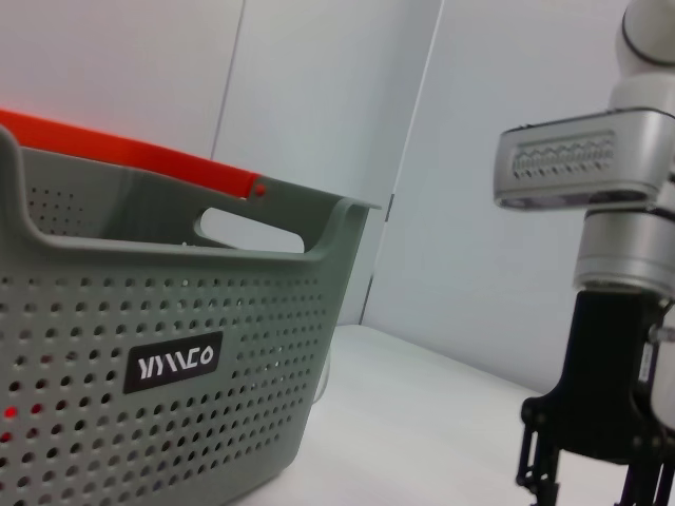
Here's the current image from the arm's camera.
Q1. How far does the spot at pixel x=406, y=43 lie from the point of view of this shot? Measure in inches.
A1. Around 34.0 inches.

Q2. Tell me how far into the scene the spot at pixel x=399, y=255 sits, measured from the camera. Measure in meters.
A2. Around 0.950 meters.

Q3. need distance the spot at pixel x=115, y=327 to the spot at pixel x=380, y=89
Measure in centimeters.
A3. Around 64.6 centimeters.

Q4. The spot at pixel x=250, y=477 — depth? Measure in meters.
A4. Around 0.389 meters.

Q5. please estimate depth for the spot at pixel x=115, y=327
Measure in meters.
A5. Around 0.266 meters.

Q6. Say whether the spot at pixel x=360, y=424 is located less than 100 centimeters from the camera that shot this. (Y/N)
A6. Y.

